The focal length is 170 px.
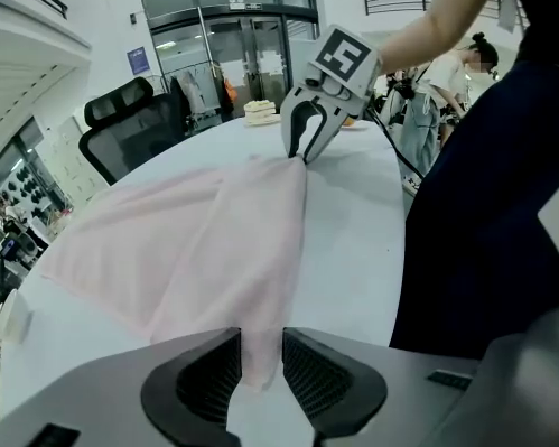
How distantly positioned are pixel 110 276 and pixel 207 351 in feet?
0.623

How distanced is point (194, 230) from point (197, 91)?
365.2cm

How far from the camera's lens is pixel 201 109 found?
2.715 meters

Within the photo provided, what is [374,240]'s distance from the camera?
0.161 meters

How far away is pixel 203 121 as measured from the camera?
3105mm

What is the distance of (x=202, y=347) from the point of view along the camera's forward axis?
0.063 metres

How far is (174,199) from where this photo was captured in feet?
0.789

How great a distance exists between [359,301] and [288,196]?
0.140m

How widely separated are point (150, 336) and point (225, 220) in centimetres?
14.0

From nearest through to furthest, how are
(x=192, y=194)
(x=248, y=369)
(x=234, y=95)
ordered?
(x=248, y=369), (x=192, y=194), (x=234, y=95)

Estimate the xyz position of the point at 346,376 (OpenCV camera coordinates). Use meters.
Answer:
(0.030, 0.062, 0.052)

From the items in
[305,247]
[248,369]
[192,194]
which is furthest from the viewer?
[192,194]

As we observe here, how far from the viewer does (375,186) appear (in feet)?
0.765

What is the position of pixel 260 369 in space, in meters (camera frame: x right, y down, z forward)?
(-0.011, 0.095, 0.087)

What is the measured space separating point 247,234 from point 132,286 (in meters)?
0.137

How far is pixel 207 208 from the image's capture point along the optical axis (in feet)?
0.697

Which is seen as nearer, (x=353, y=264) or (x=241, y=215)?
(x=353, y=264)

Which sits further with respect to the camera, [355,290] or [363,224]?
[363,224]

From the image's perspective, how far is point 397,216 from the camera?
0.185 m

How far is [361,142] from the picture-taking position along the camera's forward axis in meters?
0.377

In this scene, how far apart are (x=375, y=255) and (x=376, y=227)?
0.129 feet

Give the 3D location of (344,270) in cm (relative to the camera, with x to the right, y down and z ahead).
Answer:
(5.7, 4.0, 13.9)

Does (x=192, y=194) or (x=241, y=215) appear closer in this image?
(x=241, y=215)
